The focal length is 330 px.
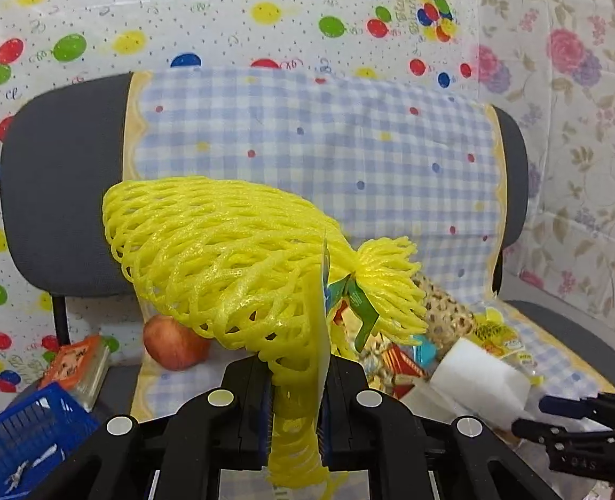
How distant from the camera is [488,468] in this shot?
0.159 ft

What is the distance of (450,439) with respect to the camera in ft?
0.205

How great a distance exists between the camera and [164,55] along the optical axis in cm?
38.1

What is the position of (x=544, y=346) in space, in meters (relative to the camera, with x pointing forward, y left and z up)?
(0.379, -0.352, -0.141)

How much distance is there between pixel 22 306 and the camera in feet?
1.279

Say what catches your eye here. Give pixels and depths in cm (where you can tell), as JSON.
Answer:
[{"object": "chair", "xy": [65, 178], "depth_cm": 30.3}, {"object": "yellow foam net", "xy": [247, 274]}]

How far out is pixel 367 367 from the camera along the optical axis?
298 mm

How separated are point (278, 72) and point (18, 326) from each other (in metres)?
0.581

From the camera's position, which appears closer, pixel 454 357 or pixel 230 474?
pixel 230 474

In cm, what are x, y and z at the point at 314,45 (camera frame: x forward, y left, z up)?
(48.1, -1.6, 34.6)

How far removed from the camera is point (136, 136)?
0.326 m

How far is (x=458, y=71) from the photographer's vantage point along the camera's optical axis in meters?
0.656

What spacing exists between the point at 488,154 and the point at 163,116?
1.621 ft

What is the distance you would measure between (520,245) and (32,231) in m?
0.954

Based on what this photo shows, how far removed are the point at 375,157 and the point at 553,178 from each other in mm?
512

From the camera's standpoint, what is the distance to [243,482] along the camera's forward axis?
216mm

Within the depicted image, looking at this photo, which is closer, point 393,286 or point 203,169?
point 393,286

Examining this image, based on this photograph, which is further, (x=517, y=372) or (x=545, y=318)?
(x=545, y=318)
